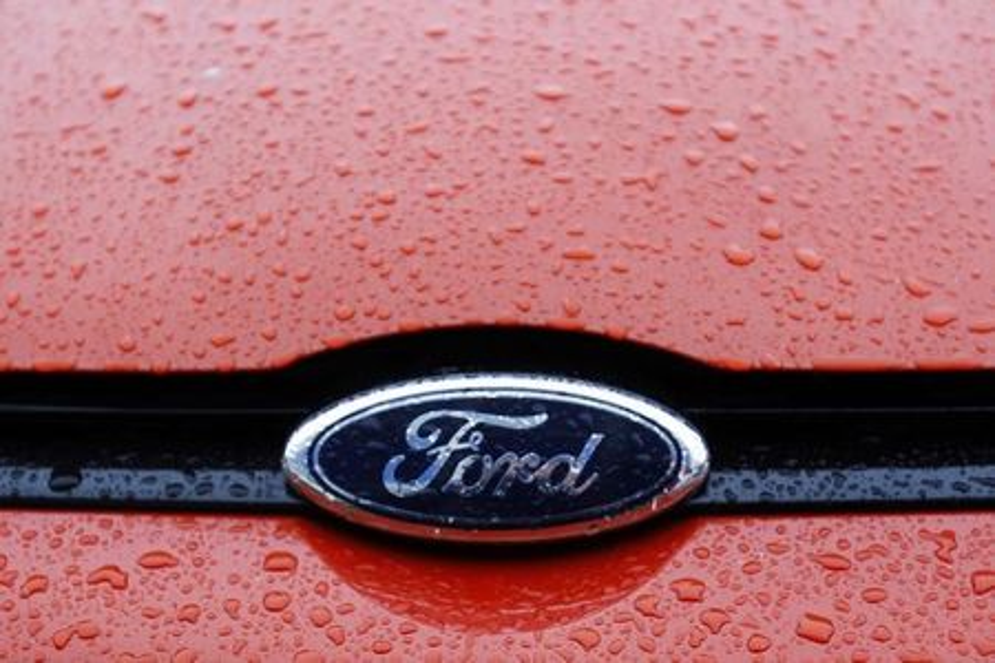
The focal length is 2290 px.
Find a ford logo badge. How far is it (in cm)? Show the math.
Location: (496, 458)
Opposite edges: (284, 458), (704, 458)
Size in the image = 704 - 284 = 420 px
Actual size ≈ 12.0 cm
Distance from the camera = focal length * actual size / size in the image = 2290 * 12.0 / 420 = 65.4 cm
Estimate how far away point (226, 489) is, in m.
0.669
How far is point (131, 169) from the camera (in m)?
0.695
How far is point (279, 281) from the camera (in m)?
0.670
